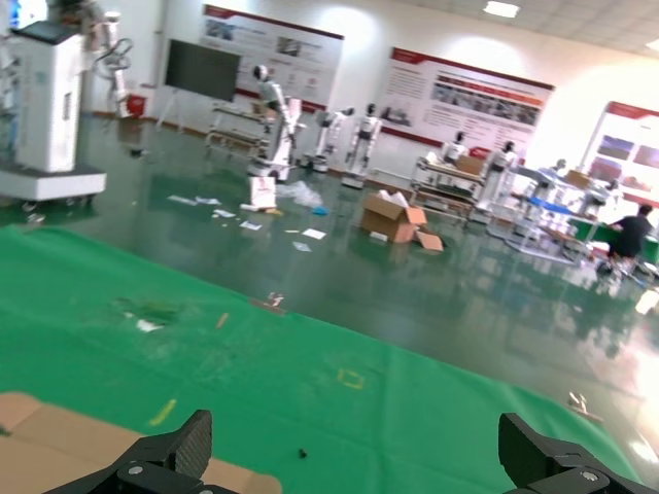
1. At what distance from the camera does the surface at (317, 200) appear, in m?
5.26 metres
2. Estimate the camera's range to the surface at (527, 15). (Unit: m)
5.68 metres
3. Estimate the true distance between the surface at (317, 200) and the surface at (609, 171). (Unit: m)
4.67 metres
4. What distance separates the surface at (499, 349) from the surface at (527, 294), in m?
1.56 metres
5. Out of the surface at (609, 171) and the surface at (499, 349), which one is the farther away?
The surface at (609, 171)
